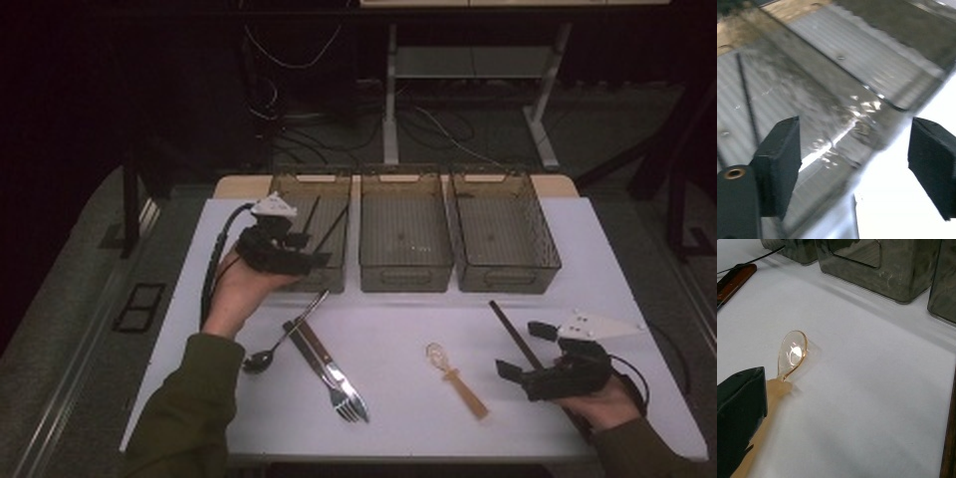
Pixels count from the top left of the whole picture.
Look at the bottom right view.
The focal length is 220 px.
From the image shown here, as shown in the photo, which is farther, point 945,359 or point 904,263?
point 904,263

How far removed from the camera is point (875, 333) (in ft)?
0.672

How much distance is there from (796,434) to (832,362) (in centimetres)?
6.8

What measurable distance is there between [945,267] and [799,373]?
14.8 cm

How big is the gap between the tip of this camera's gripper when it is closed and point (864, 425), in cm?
5.2

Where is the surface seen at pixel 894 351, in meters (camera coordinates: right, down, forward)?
(0.050, -0.006, 0.185)

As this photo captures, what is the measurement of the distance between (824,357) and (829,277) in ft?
0.486

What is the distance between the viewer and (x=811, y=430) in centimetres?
15.0

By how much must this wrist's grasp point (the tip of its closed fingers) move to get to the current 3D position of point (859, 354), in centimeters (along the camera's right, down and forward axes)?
(0.6, -1.0, 7.8)

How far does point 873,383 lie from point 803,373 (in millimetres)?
61

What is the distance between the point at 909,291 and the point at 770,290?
185 millimetres

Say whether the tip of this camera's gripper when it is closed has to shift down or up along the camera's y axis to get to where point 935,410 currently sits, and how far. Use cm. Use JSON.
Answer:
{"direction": "down", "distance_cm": 2.9}

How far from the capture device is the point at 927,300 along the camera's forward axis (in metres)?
0.226

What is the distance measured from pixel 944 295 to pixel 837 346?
4.12 inches

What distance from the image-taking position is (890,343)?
0.192m

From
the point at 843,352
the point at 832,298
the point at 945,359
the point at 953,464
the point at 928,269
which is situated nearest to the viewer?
the point at 953,464

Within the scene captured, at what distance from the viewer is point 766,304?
0.273m

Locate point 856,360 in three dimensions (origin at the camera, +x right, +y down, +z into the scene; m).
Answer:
(0.018, 0.002, 0.185)

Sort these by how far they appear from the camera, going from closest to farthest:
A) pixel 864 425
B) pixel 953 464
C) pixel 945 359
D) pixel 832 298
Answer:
pixel 953 464
pixel 864 425
pixel 945 359
pixel 832 298

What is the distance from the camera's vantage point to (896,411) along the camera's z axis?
0.148m

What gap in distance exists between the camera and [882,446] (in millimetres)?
135

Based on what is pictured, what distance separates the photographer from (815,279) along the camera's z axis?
29.6 centimetres

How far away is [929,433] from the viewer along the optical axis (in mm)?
135

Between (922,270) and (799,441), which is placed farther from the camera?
(922,270)

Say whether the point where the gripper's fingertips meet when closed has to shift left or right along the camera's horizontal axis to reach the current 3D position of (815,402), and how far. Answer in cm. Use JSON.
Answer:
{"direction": "left", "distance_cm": 3.0}

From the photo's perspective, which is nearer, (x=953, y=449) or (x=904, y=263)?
(x=953, y=449)

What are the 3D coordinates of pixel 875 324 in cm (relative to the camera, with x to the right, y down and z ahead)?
(3.9, -3.4, 21.4)
